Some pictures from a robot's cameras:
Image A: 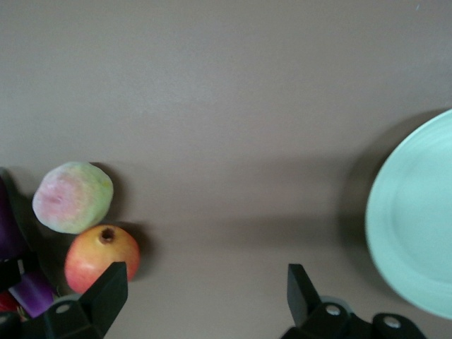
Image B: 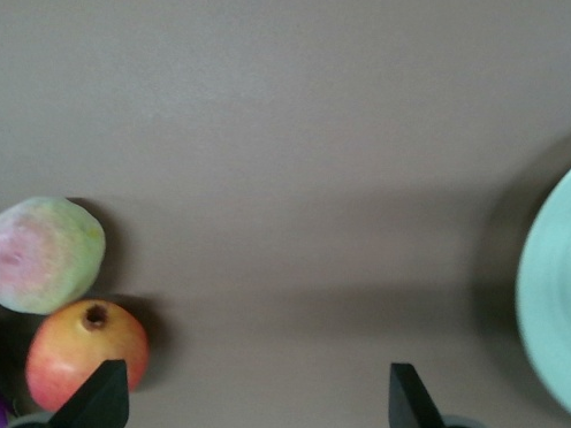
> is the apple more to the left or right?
left
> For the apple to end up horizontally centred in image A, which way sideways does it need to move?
right
